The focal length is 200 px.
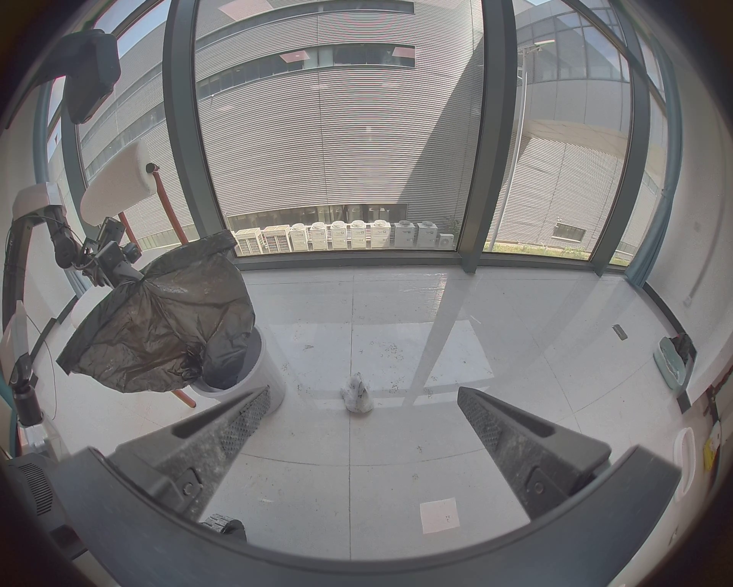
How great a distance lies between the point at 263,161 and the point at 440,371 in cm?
122.5

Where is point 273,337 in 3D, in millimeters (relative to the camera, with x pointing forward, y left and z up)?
(739, 378, -170)

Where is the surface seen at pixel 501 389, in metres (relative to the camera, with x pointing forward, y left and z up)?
(0.553, -0.456, -0.320)

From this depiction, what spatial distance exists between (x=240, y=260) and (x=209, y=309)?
0.96 m

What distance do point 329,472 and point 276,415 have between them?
233 mm

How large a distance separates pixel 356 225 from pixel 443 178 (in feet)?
1.73

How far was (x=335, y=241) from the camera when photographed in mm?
1106

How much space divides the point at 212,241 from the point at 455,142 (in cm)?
107.4

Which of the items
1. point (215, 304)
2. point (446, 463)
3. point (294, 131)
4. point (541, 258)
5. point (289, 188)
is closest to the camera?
point (215, 304)

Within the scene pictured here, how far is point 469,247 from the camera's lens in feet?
3.35

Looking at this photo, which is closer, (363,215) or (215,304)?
(215,304)

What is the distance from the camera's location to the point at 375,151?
2.663 ft

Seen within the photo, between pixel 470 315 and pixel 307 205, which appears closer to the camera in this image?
pixel 470 315

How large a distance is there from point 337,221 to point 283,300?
1.658 feet

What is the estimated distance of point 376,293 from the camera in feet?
3.08

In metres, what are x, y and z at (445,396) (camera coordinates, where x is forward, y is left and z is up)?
(0.562, -0.250, -0.320)

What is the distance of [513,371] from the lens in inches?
23.55

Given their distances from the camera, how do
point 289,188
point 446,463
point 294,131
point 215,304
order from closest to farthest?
1. point 215,304
2. point 446,463
3. point 294,131
4. point 289,188

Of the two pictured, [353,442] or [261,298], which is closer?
[353,442]

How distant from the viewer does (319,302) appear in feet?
2.93

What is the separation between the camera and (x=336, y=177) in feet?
2.91

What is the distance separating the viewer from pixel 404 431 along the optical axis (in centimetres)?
48.8

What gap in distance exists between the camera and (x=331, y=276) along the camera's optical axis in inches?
41.01
